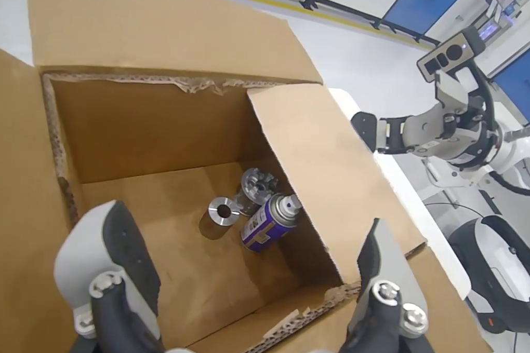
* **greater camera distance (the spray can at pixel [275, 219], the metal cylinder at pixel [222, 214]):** metal cylinder
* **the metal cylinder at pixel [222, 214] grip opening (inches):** 1.4
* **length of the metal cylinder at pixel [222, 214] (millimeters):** 60
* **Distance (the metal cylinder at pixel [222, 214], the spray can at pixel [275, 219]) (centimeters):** 7.7
